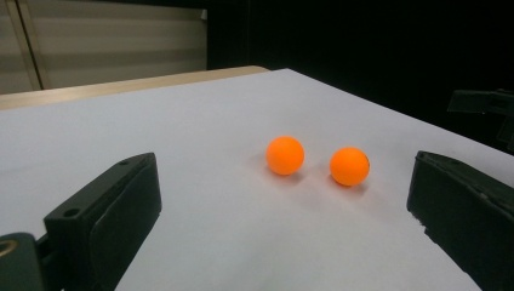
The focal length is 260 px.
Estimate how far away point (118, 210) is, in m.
0.066
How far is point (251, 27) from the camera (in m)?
1.233
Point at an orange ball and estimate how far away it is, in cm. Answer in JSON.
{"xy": [284, 152], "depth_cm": 25.7}
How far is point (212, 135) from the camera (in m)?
0.324
